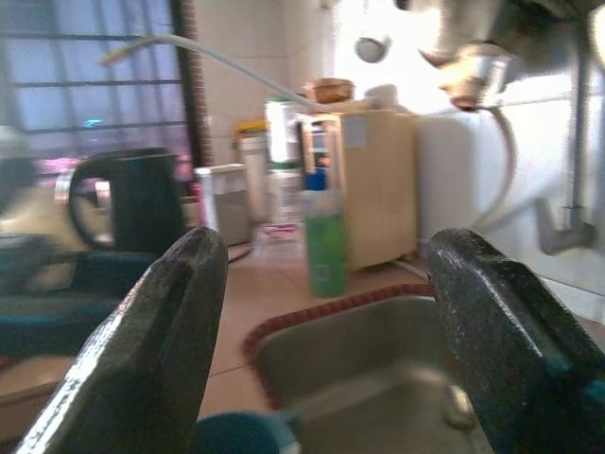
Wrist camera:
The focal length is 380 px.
- camera depth of the point at (548, 112): 475 millimeters
- estimated depth of the point at (62, 41): 1087 millimeters
- sensor-to-point at (423, 386) distance: 587 millimeters
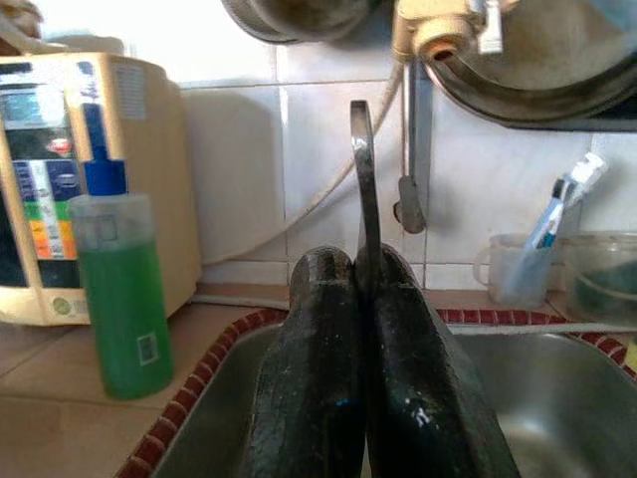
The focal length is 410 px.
- camera depth of the point at (277, 152): 522 millimeters
- estimated depth of the point at (7, 242): 397 millimeters
- sensor-to-point at (44, 152) distance: 365 millimeters
